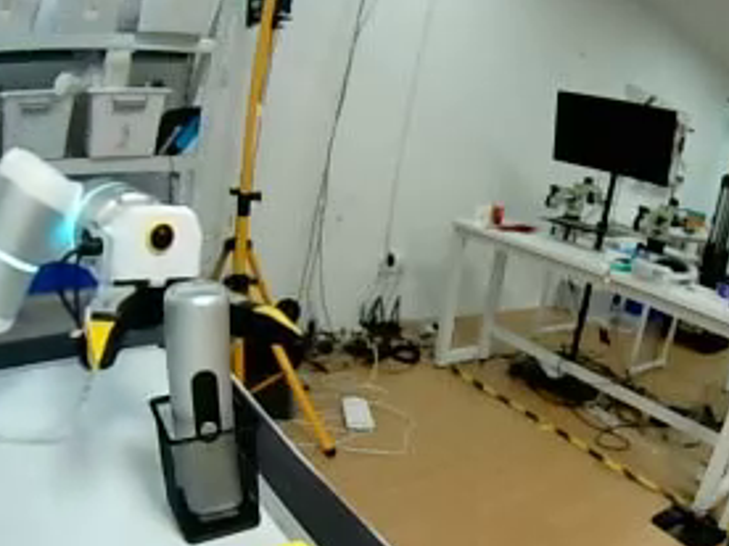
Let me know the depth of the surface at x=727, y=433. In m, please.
1.489 m
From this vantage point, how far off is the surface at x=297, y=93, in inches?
104.5 in
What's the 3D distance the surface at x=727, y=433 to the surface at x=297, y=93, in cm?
238.7 cm
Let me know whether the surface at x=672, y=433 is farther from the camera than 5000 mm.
no
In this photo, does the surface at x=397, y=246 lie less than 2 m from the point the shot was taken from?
no
